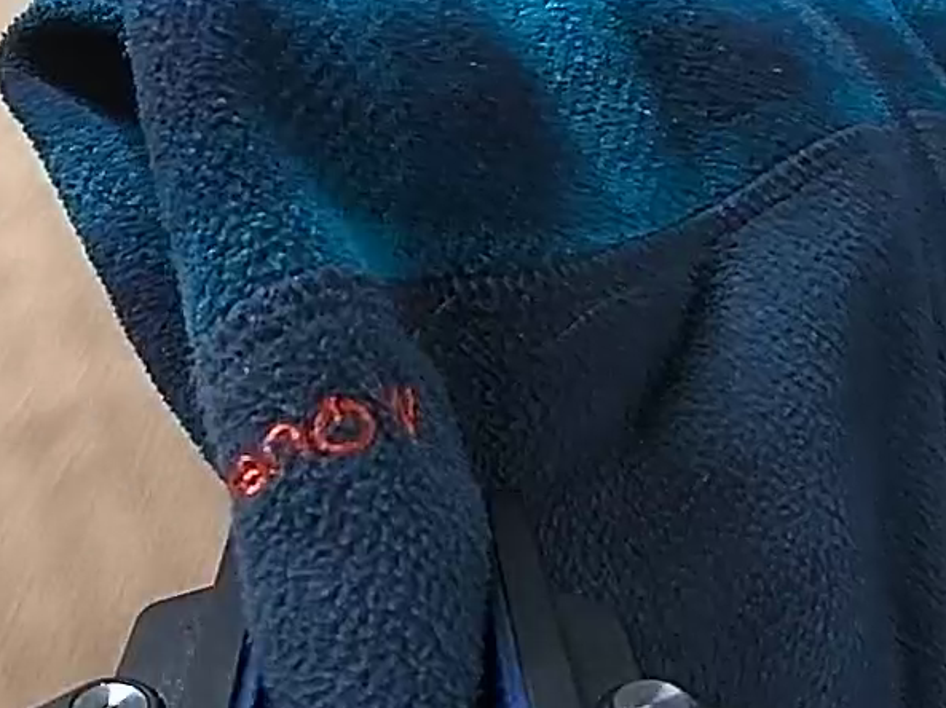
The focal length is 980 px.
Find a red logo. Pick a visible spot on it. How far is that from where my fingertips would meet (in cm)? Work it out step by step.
Where the fingertips would meet: pixel (367, 533), depth ≈ 13.1 cm
Red logo: pixel (346, 424), depth ≈ 9.4 cm
Ahead = object depth - fingertip depth = 9.4 - 13.1 = -3.7 cm
Right of the fingertips ≈ -0.2 cm
Down from the fingertips ≈ -2.1 cm
Straight-line distance = √(ahead² + right² + down²) = √((-3.7)² + (-0.2)² + (-2.1)²) = 4.3 cm
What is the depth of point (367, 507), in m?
0.09
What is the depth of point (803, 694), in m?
0.11
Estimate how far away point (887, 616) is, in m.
0.12
